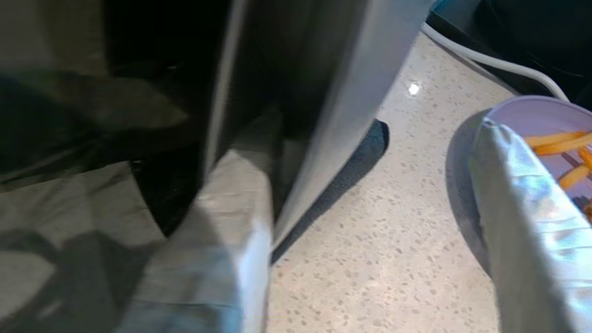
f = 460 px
> What's the distance to the spot at pixel 31,267 from the camera position?
1. 445 mm 2. 207 mm 3. 956 mm 4. 2054 mm
2.
> What depth does the camera see the spot at pixel 586,180 at?
1. 337 mm 2. 157 mm
1.
> From where this photo was taken, how far away is the spot at pixel 355,266?
1. 121 mm 2. 256 mm
2.
